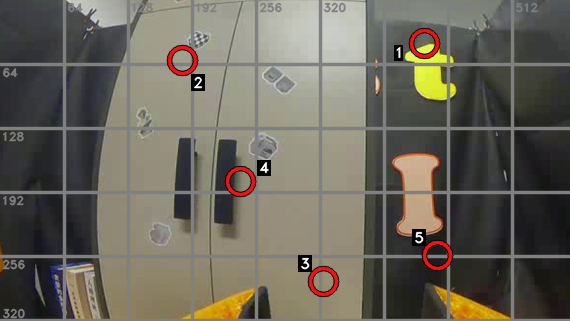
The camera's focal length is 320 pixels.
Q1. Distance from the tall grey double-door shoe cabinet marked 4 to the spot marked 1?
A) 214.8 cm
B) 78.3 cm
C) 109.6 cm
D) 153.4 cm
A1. C

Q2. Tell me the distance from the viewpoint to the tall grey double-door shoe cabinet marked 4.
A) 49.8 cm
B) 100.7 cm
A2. A

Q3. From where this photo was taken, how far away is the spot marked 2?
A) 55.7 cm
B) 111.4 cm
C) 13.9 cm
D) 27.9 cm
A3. A

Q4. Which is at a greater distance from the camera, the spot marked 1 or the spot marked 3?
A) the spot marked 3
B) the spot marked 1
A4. B

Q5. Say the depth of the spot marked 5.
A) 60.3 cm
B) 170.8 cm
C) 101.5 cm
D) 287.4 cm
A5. C

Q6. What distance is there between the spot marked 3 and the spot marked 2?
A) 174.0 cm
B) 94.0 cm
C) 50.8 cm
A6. C

